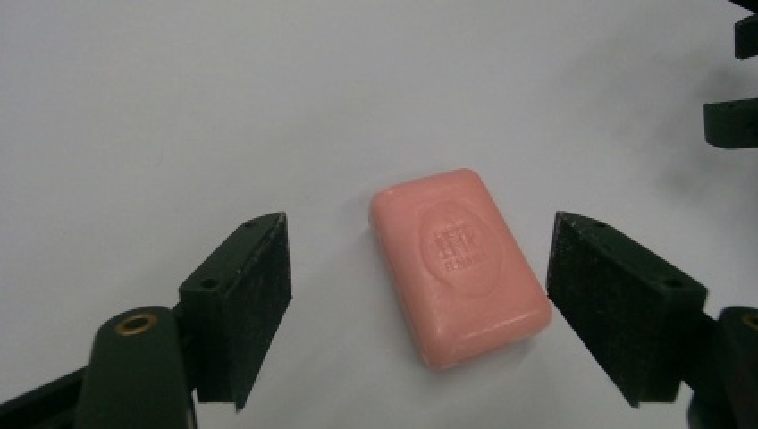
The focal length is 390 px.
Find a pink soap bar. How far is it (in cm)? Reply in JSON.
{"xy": [474, 302], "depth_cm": 14.4}
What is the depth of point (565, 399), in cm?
15.4
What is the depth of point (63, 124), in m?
0.21
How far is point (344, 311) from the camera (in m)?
0.17
